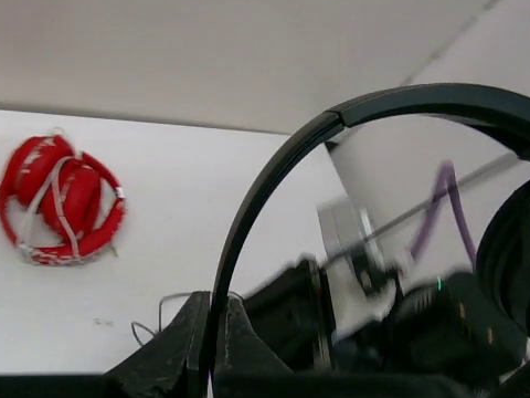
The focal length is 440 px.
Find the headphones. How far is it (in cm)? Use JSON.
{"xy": [53, 179], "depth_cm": 48.9}
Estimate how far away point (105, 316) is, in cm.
52.7
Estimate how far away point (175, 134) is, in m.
0.712
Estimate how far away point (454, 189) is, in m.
0.757
